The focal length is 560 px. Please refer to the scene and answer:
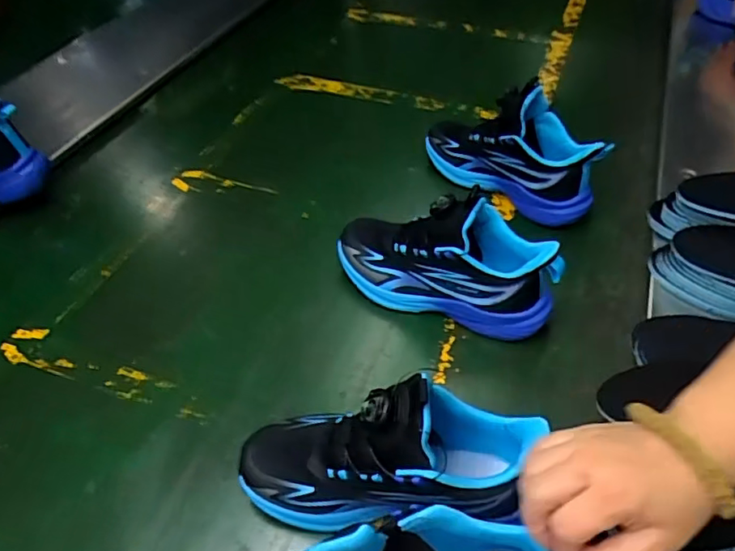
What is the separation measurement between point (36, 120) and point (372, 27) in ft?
2.133

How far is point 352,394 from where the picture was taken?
54.2cm

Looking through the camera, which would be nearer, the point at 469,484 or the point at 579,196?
the point at 469,484

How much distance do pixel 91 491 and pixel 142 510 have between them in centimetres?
5.3

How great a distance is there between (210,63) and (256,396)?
653 millimetres

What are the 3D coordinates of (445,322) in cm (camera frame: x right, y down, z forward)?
(8.3, 4.9, 58.8)

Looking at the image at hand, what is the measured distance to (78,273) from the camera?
64.6cm

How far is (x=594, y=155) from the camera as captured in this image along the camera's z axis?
2.001 feet

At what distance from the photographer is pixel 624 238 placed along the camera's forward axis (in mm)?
651

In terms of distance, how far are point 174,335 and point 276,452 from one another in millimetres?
205

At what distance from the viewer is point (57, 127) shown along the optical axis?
101.2 cm

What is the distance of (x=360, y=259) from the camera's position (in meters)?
0.598

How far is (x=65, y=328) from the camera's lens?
0.590 metres

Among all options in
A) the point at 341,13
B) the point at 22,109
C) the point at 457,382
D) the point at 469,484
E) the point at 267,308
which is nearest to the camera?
the point at 469,484

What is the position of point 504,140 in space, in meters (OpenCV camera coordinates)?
(0.160, -0.157, 0.649)

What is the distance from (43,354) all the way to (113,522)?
8.26 inches

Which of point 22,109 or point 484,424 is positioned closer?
point 484,424

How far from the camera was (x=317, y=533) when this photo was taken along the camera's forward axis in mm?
443

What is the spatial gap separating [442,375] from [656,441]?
254mm

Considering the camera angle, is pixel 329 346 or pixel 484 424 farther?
pixel 329 346

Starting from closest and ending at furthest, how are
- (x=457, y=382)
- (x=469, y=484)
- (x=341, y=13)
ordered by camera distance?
(x=469, y=484), (x=457, y=382), (x=341, y=13)

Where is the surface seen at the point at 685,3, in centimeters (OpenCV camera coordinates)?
(68.4, -58.5, 119.8)

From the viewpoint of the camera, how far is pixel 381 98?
90.2cm
